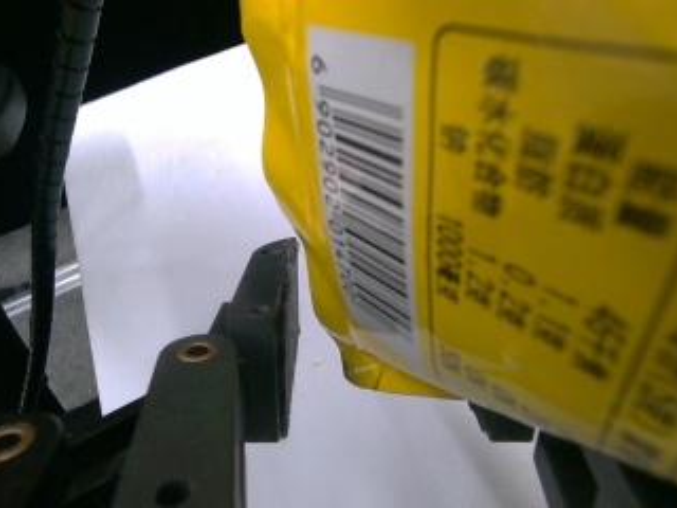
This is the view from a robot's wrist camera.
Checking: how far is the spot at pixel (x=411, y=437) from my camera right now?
16.1 cm
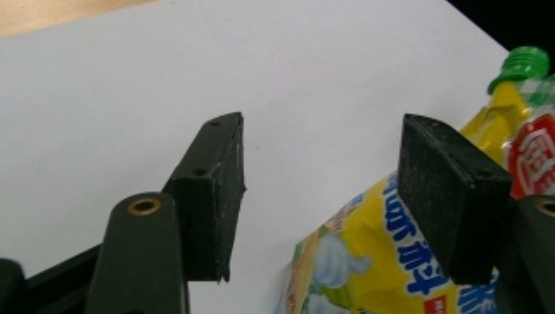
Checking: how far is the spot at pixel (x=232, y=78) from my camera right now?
33.8 cm
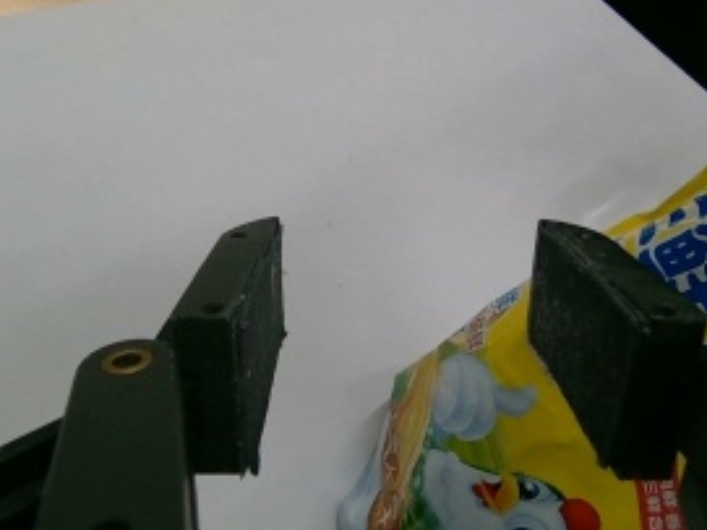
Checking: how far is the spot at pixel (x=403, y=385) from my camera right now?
21.4 cm
